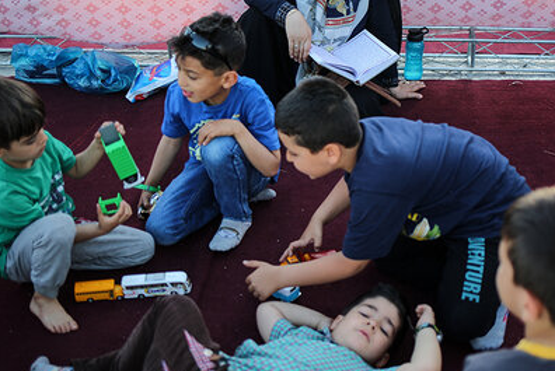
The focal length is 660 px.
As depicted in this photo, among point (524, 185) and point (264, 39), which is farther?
point (264, 39)

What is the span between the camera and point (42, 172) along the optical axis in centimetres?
231

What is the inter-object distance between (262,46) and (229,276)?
4.25 ft

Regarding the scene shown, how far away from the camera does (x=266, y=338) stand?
2.14 metres

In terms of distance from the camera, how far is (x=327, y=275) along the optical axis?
6.86ft

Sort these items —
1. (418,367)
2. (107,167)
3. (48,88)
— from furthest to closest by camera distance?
(48,88), (107,167), (418,367)

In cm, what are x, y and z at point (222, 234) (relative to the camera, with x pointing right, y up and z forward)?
(-22, -19, 266)

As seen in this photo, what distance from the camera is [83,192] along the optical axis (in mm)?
3010

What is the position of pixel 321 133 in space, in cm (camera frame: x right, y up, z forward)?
(13, 15, 191)

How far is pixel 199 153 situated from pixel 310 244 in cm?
57

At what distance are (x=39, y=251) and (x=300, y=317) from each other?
34.7 inches

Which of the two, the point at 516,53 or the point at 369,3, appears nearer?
the point at 369,3

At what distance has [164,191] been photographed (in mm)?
2874

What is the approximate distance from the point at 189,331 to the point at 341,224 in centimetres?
111

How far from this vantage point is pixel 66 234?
227 cm

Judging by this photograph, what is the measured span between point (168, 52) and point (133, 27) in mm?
259

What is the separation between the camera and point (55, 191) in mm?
2416

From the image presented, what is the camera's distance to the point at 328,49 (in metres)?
3.28

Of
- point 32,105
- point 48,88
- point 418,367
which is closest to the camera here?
point 418,367

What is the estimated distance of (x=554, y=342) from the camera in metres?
1.25

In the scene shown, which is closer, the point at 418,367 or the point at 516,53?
the point at 418,367

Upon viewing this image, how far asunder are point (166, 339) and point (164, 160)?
1.05 meters

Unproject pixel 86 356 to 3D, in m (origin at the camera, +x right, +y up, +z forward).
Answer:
(-0.63, -0.56, 2.24)
